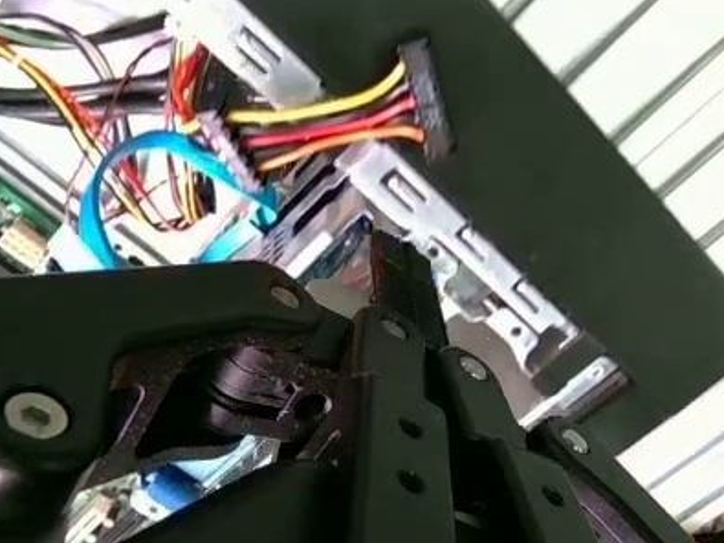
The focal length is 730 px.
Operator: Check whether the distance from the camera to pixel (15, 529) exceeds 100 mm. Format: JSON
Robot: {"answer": false}
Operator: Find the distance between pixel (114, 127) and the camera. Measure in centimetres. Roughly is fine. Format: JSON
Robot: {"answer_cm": 29}
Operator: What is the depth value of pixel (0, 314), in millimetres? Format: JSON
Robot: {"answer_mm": 80}
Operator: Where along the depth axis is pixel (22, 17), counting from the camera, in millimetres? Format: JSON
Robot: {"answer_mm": 288}
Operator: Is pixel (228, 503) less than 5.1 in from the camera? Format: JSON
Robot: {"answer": true}
